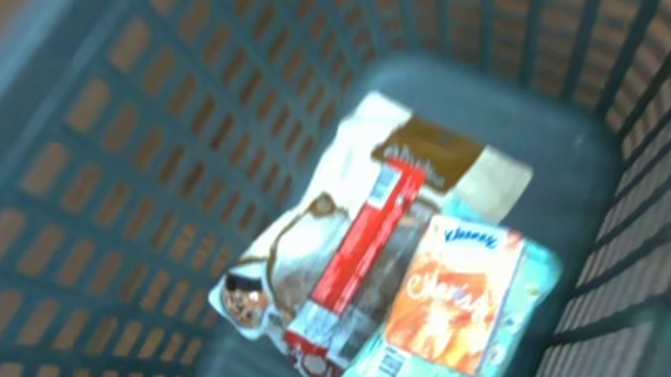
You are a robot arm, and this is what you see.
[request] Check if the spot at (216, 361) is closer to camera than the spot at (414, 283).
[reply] no
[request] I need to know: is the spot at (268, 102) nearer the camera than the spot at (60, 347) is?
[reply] no
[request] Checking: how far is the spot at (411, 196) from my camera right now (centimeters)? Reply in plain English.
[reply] Relative to the camera, the spot at (411, 196) sits at a depth of 40.3 centimetres.
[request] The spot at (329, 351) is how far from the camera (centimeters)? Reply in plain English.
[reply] The photo places the spot at (329, 351) at a depth of 37.4 centimetres.
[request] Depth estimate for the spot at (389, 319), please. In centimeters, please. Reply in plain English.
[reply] The z-distance from the camera to the spot at (389, 319) is 27.8 centimetres.
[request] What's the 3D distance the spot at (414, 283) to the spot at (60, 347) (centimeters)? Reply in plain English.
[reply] The spot at (60, 347) lies at a distance from the spot at (414, 283) of about 20.0 centimetres.
